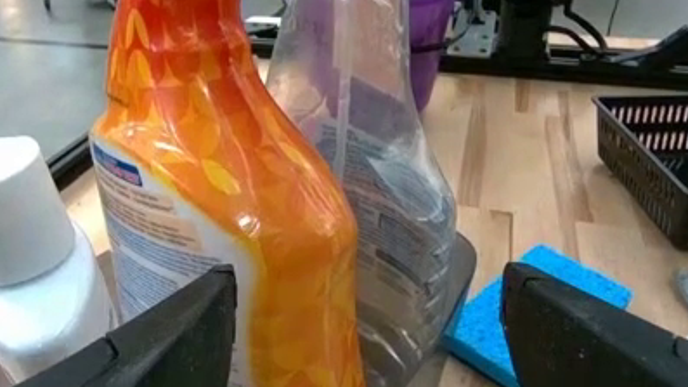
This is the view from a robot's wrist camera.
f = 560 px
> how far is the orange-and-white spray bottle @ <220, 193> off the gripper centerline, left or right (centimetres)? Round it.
4 cm to the left
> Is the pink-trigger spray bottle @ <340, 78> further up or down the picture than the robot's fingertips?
up
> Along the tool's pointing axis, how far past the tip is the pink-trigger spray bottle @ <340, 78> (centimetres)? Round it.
12 cm
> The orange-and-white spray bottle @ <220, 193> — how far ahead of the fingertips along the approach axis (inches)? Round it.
3 in
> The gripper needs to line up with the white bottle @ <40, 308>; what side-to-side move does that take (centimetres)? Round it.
8 cm to the left
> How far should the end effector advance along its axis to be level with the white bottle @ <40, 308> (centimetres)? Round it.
2 cm
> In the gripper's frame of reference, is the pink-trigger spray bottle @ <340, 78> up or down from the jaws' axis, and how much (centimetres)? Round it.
2 cm up
